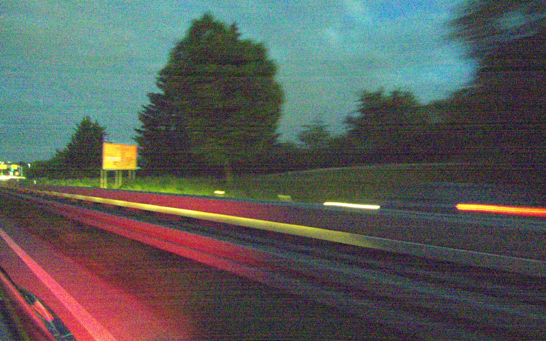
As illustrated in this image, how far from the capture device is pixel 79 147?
6156 centimetres

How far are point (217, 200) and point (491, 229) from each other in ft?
61.1

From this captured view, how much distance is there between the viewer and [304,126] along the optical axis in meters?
28.3

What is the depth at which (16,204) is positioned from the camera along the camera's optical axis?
10.7 m

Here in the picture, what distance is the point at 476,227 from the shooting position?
631 centimetres

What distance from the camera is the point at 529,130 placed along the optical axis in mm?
11310

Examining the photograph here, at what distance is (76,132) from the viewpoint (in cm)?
7131

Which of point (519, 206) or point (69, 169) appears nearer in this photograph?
point (519, 206)

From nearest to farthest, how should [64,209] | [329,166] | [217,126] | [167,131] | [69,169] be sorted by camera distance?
[64,209]
[217,126]
[329,166]
[167,131]
[69,169]

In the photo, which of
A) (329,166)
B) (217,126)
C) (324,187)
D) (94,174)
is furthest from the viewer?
(94,174)

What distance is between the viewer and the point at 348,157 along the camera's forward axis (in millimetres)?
24366

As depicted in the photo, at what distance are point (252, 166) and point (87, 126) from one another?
60.9m

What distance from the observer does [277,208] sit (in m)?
15.3

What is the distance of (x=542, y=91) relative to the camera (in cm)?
1094

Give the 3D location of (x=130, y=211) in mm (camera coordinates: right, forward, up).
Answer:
(-6370, 13032, -1872)

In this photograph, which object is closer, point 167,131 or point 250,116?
point 250,116

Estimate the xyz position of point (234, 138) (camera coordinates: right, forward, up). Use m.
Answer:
(-2.97, 24.34, 2.58)

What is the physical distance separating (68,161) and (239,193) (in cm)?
6877

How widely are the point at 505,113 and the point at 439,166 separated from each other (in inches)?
187

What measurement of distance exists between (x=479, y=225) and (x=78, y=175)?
253 ft

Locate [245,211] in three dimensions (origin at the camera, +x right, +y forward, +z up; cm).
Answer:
(-112, 1387, -199)

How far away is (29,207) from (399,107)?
39260 mm

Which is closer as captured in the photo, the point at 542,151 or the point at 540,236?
the point at 540,236
